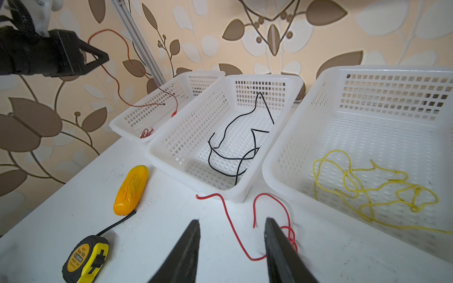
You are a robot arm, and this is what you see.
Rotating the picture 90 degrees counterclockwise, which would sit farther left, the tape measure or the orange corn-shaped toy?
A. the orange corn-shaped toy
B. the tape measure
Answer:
A. the orange corn-shaped toy
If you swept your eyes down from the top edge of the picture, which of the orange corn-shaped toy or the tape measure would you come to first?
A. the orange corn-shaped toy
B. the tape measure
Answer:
A. the orange corn-shaped toy
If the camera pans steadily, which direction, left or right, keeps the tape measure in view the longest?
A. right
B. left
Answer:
B. left
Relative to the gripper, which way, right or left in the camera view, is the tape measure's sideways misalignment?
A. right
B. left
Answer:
B. left
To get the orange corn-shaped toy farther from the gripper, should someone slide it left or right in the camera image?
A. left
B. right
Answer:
A. left
